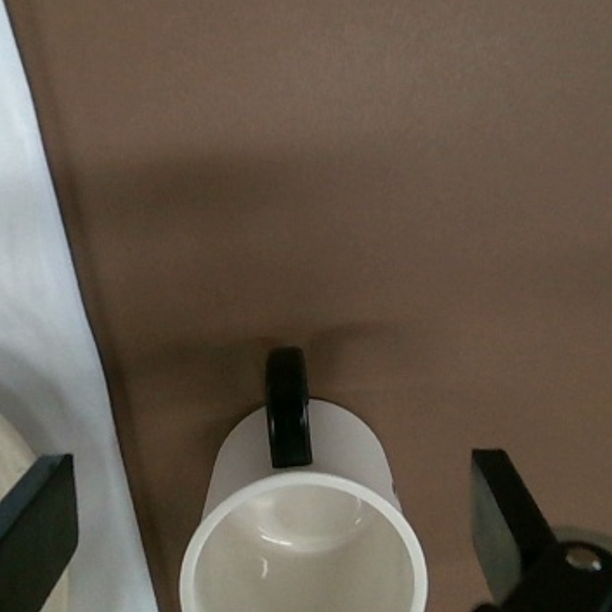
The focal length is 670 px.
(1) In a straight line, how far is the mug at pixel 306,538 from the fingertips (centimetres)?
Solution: 20.0
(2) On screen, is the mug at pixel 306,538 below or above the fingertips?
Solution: below
